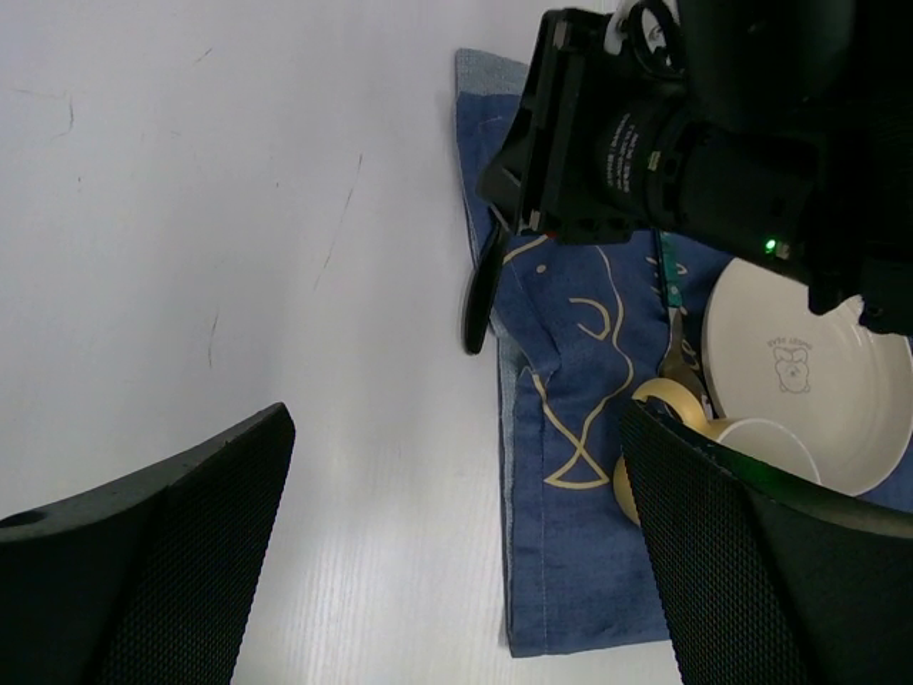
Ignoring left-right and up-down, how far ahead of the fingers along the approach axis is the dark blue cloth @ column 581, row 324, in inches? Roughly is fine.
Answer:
6 inches
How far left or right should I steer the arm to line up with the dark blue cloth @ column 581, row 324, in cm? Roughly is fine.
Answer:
Right by 8 centimeters
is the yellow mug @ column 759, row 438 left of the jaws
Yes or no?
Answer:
No
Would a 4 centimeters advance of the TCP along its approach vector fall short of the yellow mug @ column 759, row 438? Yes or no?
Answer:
Yes
